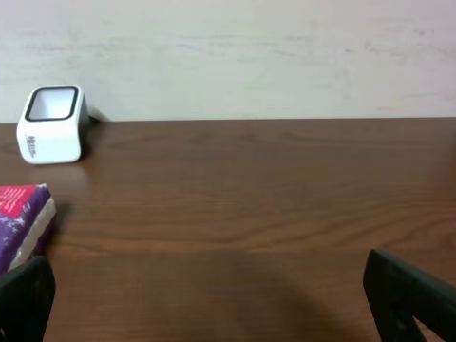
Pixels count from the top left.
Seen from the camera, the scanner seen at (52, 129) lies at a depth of 446 mm.
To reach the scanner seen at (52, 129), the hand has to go left.
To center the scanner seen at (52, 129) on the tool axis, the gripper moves 221 mm left and 61 mm down.
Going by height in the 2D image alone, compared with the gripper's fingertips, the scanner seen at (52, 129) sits higher.
